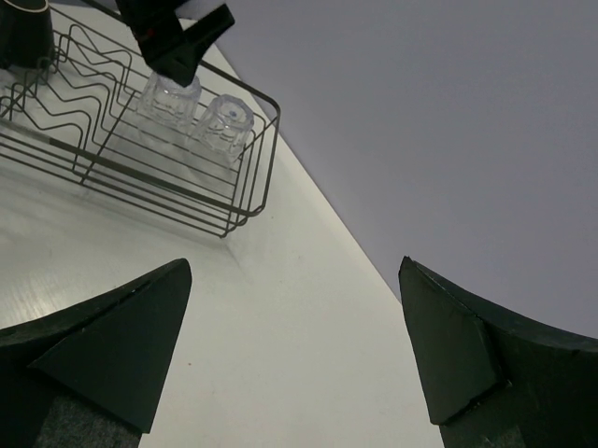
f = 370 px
(1) Does the surface at x=499, y=287 lie beyond 20 cm of the camera?
Solution: yes
(2) Give me the direct distance from the surface at x=73, y=83 to the surface at x=290, y=160.
Solution: about 38 cm
(3) How far does the camera sit from the surface at x=73, y=83?
Solution: about 54 cm
(4) Tell me how far it is between the surface at x=237, y=278 and the surface at x=126, y=233.
Solution: about 16 cm
(5) Order the surface at x=267, y=293 and the surface at x=290, y=160 by distance to the camera: which is closest?
Solution: the surface at x=267, y=293
(6) Any idea how far the surface at x=546, y=261 is from the surface at x=267, y=293?
Solution: about 40 cm
(7) the depth at the surface at x=126, y=233?
Solution: about 47 cm
